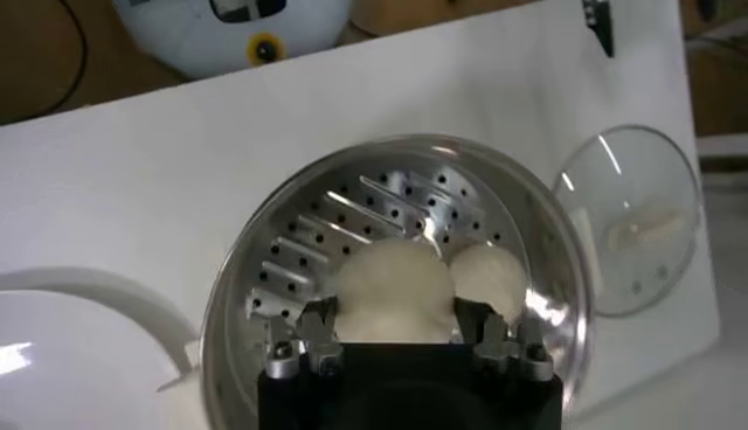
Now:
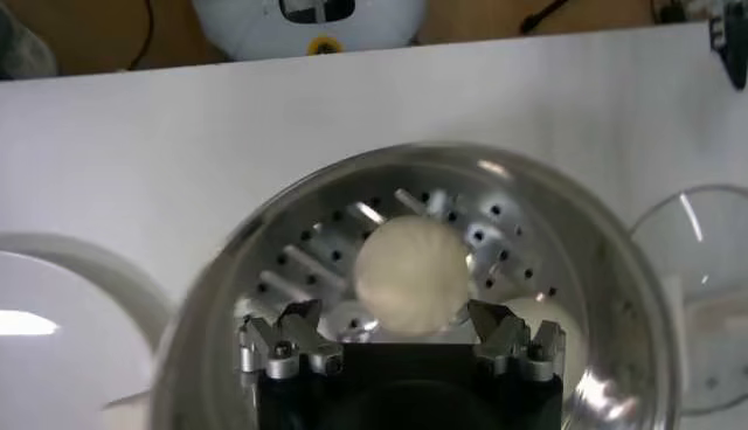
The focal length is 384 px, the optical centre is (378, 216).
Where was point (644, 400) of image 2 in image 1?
[572, 305]
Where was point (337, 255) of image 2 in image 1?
[320, 238]
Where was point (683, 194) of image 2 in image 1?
[600, 136]
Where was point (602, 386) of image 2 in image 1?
[544, 302]
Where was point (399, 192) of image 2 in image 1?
[361, 178]
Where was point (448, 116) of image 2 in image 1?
[392, 101]
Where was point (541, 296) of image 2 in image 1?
[489, 243]
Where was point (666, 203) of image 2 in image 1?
[588, 146]
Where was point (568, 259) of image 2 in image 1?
[505, 209]
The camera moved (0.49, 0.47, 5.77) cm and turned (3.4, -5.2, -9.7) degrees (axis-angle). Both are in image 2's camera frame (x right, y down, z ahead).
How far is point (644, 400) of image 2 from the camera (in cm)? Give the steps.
Same point in image 1: (572, 305)
Lens distortion: small
Corrected for the turn = (572, 305) rotated by (-3.4, 5.2, 9.7) degrees = (601, 371)
Shift in x = 601 - 644 = -43 px
Pixels from centre = 601 - 378 = 223 px
Depth = (focal length * move right - pixels from centre * move ahead) / shift = (384 * 0.49 - 223 * 5.77) / (-43) = (188.16 - 1286.71) / (-43) = -1098.55 / (-43) = 25.5 cm
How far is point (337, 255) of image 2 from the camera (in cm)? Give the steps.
Same point in image 1: (320, 238)
Lens distortion: small
Corrected for the turn = (320, 238) rotated by (-3.4, 5.2, 9.7) degrees = (350, 253)
Shift in x = 350 - 337 = 13 px
Pixels from centre = 350 - 378 = -28 px
Depth = (focal length * move right - pixels from centre * move ahead) / shift = (384 * 0.49 - (-28) * 5.77) / 13 = (188.16 - (-161.56)) / 13 = 349.72 / 13 = 26.9 cm
